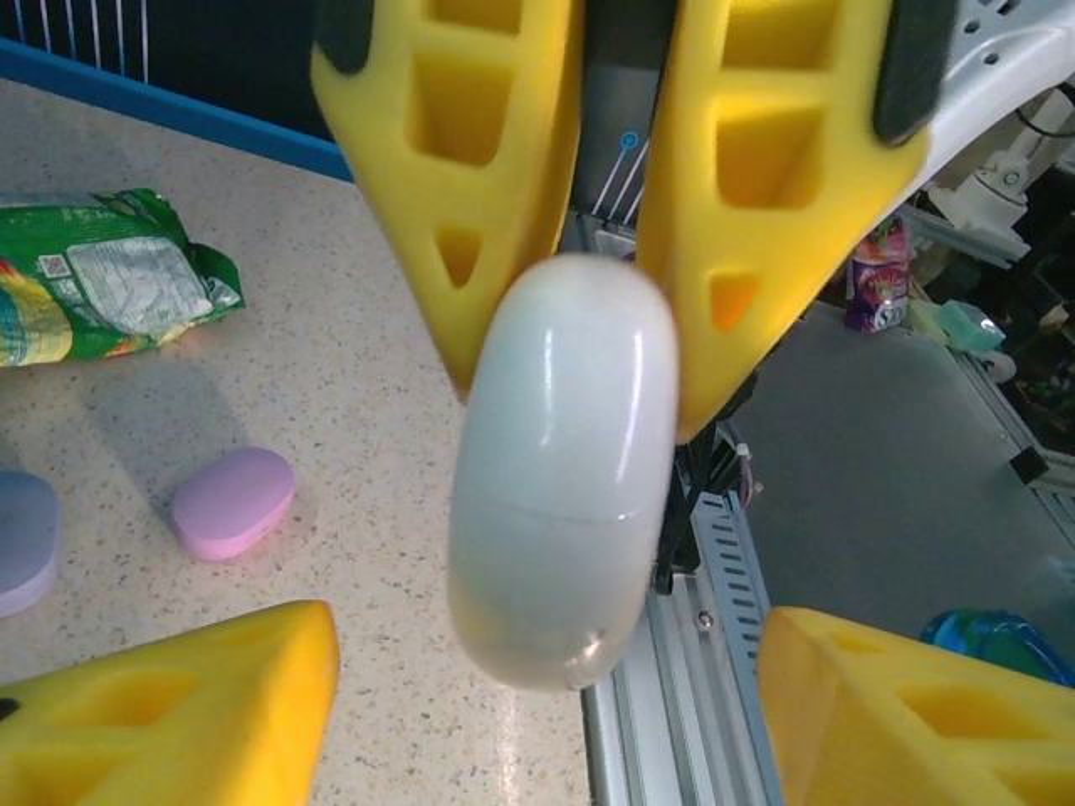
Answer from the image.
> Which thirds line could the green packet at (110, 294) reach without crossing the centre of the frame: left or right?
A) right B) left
B) left
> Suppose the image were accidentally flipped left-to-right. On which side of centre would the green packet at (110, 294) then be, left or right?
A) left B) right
B) right
